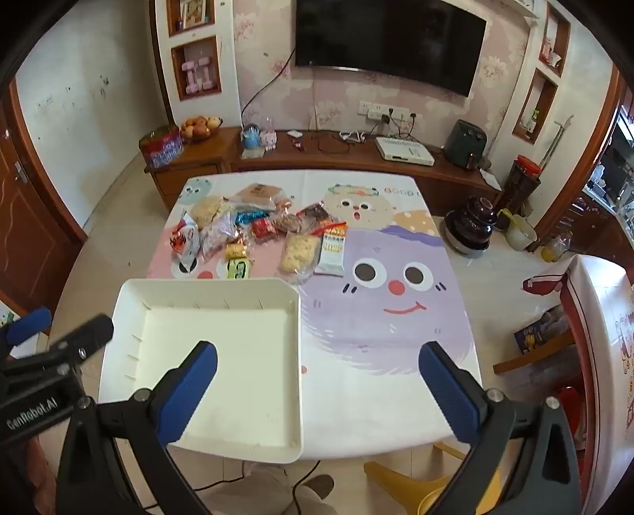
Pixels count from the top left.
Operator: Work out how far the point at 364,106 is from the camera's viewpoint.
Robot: 1236 millimetres
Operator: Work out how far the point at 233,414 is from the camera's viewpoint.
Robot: 300 millimetres
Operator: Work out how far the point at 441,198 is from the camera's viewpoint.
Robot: 1356 millimetres
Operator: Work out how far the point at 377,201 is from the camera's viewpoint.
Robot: 563 millimetres
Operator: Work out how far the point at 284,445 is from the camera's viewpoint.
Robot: 279 millimetres
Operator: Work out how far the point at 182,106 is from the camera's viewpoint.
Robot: 1050 millimetres
